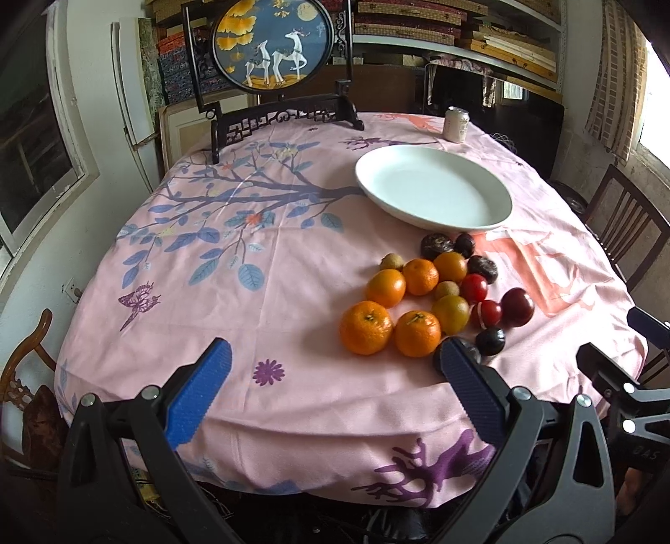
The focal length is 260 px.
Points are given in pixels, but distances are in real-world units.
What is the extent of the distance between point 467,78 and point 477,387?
3109 mm

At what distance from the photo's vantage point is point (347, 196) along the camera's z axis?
374 mm

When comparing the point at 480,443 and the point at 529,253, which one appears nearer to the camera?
the point at 480,443

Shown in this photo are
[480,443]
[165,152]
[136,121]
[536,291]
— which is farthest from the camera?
[165,152]

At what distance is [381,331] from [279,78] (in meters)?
0.611

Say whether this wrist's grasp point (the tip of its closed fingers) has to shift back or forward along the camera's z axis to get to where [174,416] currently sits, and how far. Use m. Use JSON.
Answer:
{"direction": "back", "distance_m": 0.073}

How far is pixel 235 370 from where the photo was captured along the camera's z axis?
0.198m

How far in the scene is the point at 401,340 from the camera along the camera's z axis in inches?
7.70

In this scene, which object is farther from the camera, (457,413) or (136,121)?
(136,121)

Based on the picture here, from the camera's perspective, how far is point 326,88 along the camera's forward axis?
42.76 inches

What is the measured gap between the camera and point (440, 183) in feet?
1.299

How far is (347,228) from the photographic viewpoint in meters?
0.326

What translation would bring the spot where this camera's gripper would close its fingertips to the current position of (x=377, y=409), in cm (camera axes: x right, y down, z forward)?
(3.0, 6.4, 2.6)

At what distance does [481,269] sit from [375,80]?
1229mm

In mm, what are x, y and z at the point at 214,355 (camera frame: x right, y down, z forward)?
(-50, 37, 93)

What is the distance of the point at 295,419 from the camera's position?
15.2 cm

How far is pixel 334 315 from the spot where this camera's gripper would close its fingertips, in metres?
0.110

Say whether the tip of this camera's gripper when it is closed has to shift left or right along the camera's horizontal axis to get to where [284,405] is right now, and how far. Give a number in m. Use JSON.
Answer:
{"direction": "left", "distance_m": 0.039}

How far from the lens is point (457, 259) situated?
24.7 cm

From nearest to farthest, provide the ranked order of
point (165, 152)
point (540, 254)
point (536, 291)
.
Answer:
point (536, 291) < point (540, 254) < point (165, 152)

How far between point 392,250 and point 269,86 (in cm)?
51.0

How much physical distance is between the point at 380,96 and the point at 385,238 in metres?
1.157

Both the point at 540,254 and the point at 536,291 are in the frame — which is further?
the point at 540,254

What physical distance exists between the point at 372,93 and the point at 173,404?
4.599 feet

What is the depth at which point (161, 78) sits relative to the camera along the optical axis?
99.7cm

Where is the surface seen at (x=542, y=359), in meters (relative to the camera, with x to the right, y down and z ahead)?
(0.200, 0.091, 0.175)

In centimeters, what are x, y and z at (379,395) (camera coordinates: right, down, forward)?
(3.3, 9.5, 16.9)
